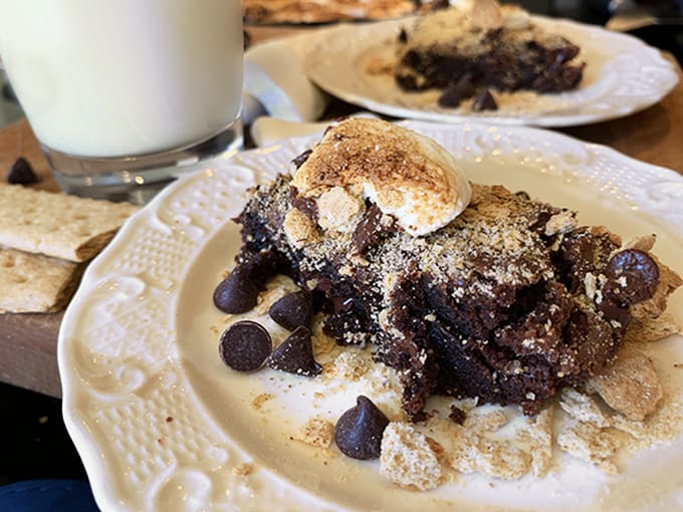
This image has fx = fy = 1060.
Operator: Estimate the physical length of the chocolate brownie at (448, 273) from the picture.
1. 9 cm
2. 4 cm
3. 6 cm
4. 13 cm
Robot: 1.
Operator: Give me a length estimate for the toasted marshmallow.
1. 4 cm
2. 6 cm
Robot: 1.
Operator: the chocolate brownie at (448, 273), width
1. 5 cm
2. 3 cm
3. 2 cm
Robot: 1.
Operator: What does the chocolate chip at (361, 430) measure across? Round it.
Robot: 1 cm
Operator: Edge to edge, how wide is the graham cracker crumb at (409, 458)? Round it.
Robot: 1 cm
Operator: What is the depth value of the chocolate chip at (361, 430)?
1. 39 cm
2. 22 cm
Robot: 2.
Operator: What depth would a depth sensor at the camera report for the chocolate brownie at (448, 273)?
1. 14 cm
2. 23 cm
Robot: 2.
